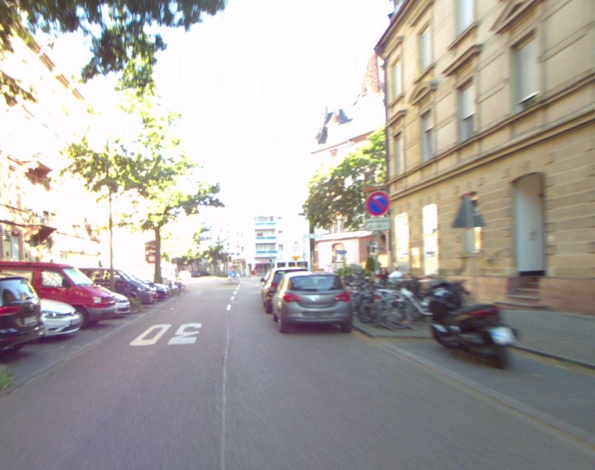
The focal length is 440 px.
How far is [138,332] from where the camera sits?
38.5 ft

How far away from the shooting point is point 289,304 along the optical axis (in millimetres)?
10457

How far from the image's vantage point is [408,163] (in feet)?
72.7

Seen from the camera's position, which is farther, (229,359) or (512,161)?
(512,161)

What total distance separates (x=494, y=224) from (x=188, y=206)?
1660cm

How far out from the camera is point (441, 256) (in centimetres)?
1924

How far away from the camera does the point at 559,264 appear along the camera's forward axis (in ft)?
43.7

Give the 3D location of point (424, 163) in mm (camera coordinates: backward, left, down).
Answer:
(-20762, -4731, -2824)

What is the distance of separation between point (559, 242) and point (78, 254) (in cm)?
2973

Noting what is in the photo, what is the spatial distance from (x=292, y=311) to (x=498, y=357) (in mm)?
4489

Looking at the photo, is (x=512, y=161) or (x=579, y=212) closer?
(x=579, y=212)

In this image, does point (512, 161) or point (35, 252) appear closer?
point (512, 161)

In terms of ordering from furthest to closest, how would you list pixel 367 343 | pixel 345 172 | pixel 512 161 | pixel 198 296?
pixel 345 172 > pixel 198 296 > pixel 512 161 > pixel 367 343

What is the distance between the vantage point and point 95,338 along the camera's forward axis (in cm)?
1050

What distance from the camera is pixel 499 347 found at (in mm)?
6754

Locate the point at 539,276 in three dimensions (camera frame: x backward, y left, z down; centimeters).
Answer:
(-1529, -664, 136)

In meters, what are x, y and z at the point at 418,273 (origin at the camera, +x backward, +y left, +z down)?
(-21.25, -4.80, 1.81)

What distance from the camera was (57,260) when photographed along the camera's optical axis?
26.6 m

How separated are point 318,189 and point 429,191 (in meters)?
22.1

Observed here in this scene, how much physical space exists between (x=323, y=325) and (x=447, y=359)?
316 centimetres

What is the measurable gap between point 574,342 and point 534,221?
257 inches

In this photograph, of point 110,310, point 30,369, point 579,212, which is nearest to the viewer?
point 30,369

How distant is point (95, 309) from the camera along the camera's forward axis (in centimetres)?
1116
